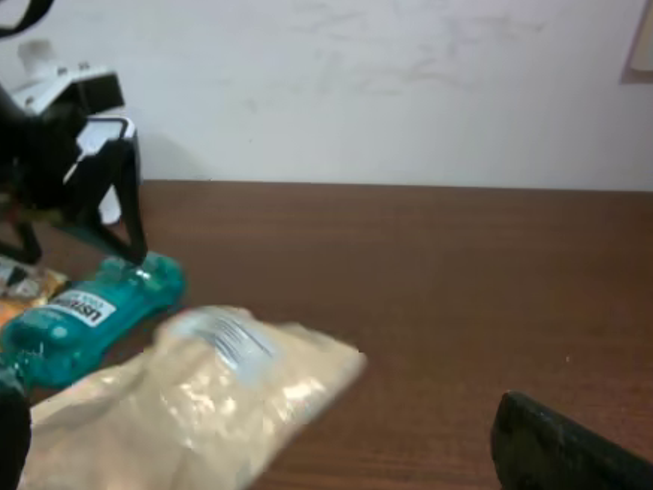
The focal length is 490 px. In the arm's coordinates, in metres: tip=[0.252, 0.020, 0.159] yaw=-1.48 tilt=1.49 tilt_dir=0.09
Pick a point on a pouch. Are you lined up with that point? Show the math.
Pouch: pixel (189, 389)
Going straight down, the gripper lands: below the image
Error right in the image: about -0.044 m
Error up in the image: about 0.133 m
Image right, in the arm's axes = (cos(yaw), sin(yaw)) = (cos(-1.48), sin(-1.48)) = (0.091, -0.996)
Image up, in the arm's axes = (-sin(yaw), cos(yaw)) = (0.996, 0.091)
Move = error right * image right + error up * image up = -0.044 * (0.091, -0.996) + 0.133 * (0.996, 0.091) = (0.128, 0.056) m
New position = tip + move = (0.252, 0.020) + (0.128, 0.056) = (0.380, 0.076) m
Length of the move = sqrt(0.128^2 + 0.056^2) = 0.140 m
Lined up (within 0.02 m)? 0.140 >= 0.02, so no
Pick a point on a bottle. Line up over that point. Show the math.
Bottle: pixel (84, 321)
Going straight down, the gripper lands: below the image
Error right in the image: about -0.126 m
Error up in the image: about 0.199 m
Image right, in the arm's axes = (cos(yaw), sin(yaw)) = (cos(-1.48), sin(-1.48)) = (0.091, -0.996)
Image up, in the arm's axes = (-sin(yaw), cos(yaw)) = (0.996, 0.091)
Move = error right * image right + error up * image up = -0.126 * (0.091, -0.996) + 0.199 * (0.996, 0.091) = (0.187, 0.144) m
New position = tip + move = (0.252, 0.020) + (0.187, 0.144) = (0.439, 0.164) m
Length of the move = sqrt(0.187^2 + 0.144^2) = 0.236 m
Lined up before moving (within 0.02 m)? 0.236 >= 0.02, so no
